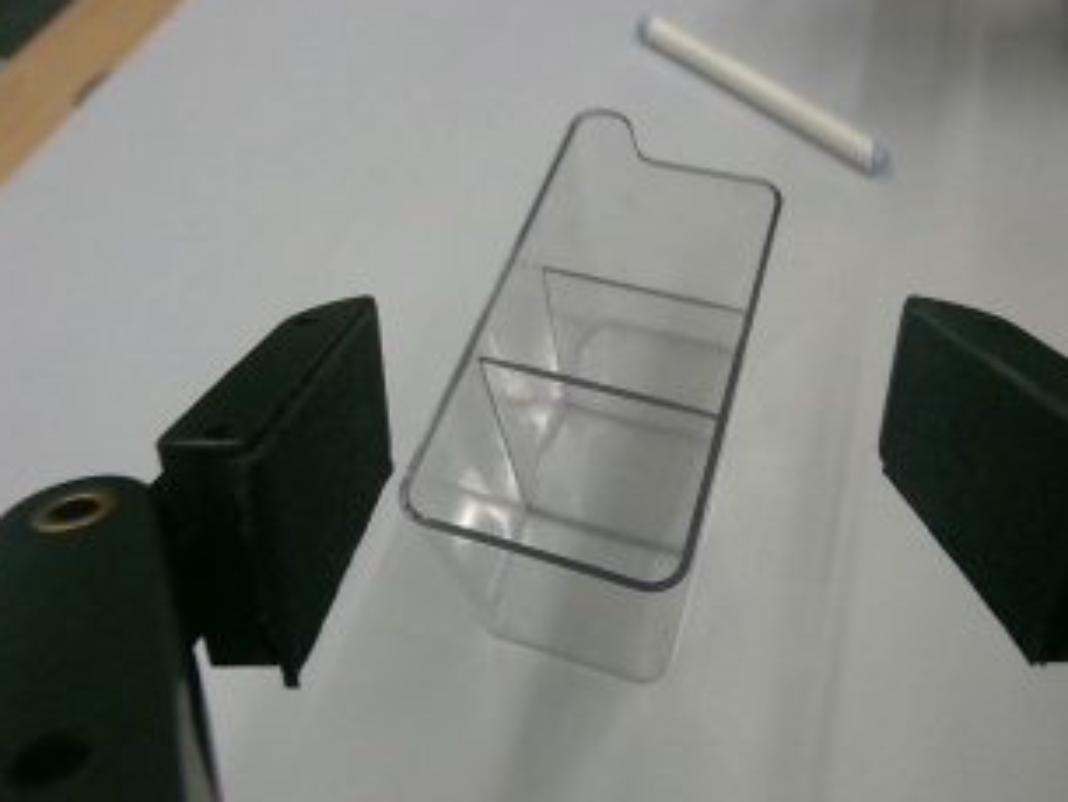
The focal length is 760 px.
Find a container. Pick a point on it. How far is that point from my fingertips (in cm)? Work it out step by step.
Where the fingertips would meet: at (618, 349), depth ~ 10.8 cm
Container: at (555, 488), depth ~ 26.9 cm
Ahead = object depth - fingertip depth = 26.9 - 10.8 = 16.1 cm
Right of the fingertips ~ -1.5 cm
Down from the fingertips ~ 4.2 cm
Total distance = sqrt(ahead**2 + right**2 + down**2) = sqrt(16.1**2 + (-1.5)**2 + 4.2**2) = 16.7 cm
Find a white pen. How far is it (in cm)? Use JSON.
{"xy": [789, 110], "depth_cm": 34.7}
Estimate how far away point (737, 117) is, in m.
0.359
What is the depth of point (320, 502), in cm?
8.6
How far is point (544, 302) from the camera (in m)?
0.216
